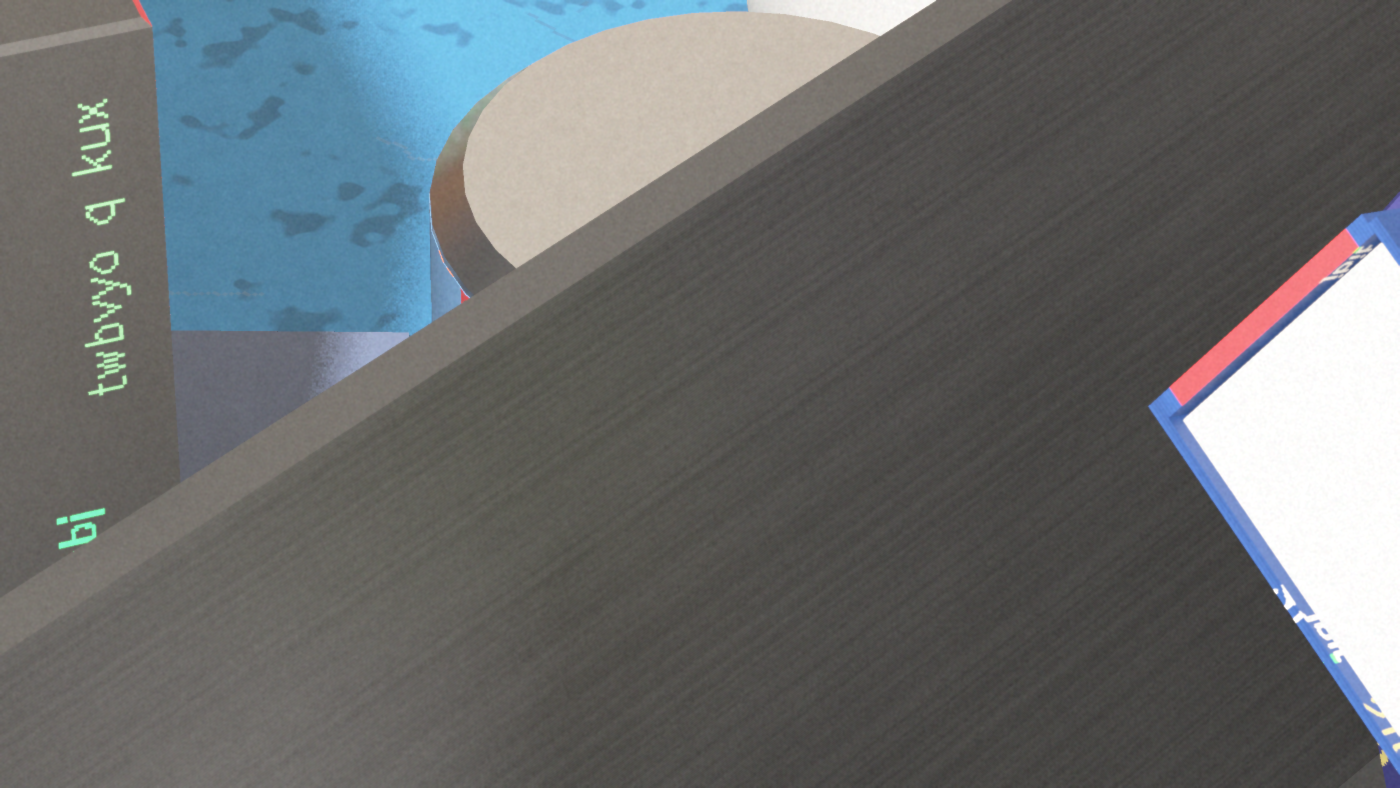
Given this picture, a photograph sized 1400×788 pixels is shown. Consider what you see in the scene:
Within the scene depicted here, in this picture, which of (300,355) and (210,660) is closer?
(210,660)

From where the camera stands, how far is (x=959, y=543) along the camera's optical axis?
586mm

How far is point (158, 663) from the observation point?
0.480m

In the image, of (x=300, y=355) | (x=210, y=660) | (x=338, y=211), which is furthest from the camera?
(x=338, y=211)

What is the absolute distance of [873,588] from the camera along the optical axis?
57.5 centimetres

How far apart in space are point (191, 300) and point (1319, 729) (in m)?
0.193

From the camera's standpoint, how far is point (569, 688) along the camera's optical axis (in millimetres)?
536

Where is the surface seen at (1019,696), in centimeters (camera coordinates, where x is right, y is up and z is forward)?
(3.7, -3.5, 61.3)

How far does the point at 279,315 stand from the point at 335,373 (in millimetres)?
112

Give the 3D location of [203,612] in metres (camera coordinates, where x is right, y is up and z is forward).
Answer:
(-0.046, -0.020, 0.481)

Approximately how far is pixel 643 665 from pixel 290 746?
55 mm

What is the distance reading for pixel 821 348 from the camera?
54.5 cm

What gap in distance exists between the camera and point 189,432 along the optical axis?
2.153 ft

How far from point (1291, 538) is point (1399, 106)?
0.576 ft

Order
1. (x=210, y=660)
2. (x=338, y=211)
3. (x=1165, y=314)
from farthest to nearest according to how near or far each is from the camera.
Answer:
(x=338, y=211), (x=1165, y=314), (x=210, y=660)

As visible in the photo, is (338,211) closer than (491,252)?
No

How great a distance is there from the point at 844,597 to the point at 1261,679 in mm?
107

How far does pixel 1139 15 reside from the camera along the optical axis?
0.565 metres

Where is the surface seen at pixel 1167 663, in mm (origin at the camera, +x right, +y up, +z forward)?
(57, -33, 640)

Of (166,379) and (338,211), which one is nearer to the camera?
(166,379)

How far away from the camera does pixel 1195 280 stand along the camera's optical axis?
601 mm

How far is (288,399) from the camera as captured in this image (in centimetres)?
66.2
